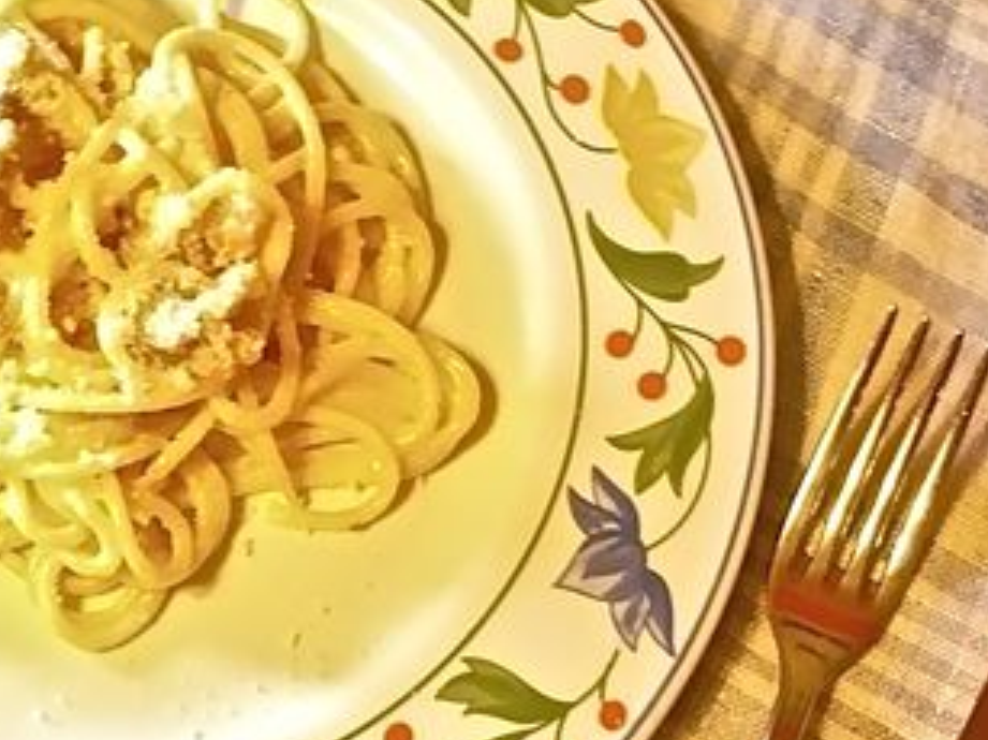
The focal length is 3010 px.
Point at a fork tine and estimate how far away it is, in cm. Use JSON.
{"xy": [825, 452], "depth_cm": 59.8}
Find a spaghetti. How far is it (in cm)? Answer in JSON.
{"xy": [88, 287], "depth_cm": 61.1}
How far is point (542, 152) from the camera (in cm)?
61.6
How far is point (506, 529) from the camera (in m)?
0.587
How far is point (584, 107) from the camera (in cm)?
61.6
